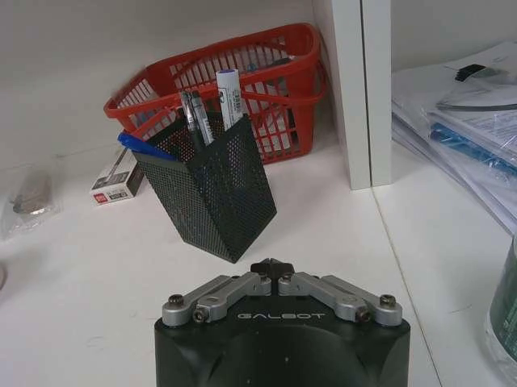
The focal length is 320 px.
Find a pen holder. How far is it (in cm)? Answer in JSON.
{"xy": [214, 193], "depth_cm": 24.2}
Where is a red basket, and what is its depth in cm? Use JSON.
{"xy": [270, 72], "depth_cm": 29.8}
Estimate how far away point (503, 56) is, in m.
0.390
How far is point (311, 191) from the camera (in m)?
0.328
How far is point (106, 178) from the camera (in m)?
0.427
